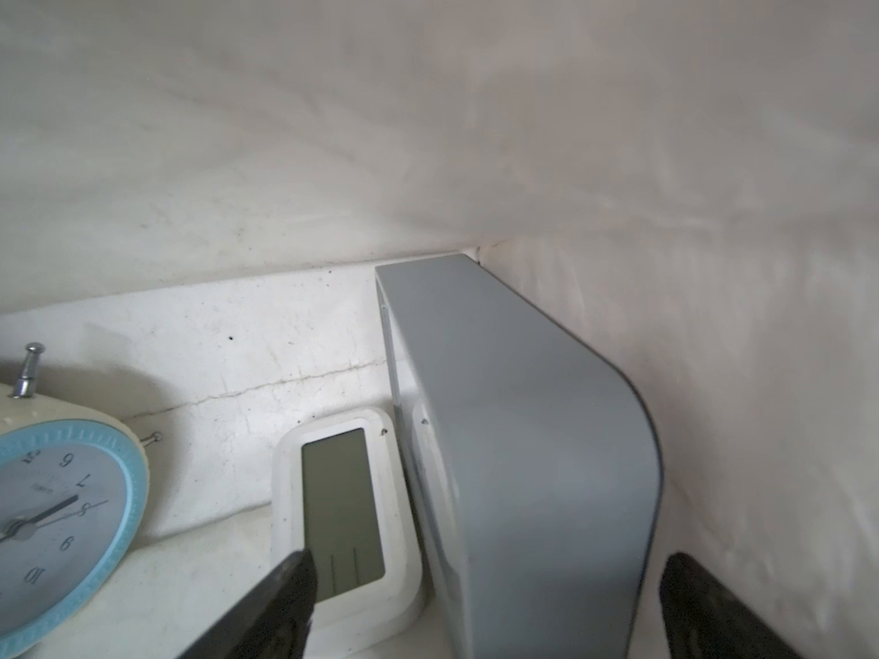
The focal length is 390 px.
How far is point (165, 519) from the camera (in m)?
0.18
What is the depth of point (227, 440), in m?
0.20
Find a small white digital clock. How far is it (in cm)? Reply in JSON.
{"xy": [342, 509], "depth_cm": 17.3}
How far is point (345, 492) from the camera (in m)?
0.18
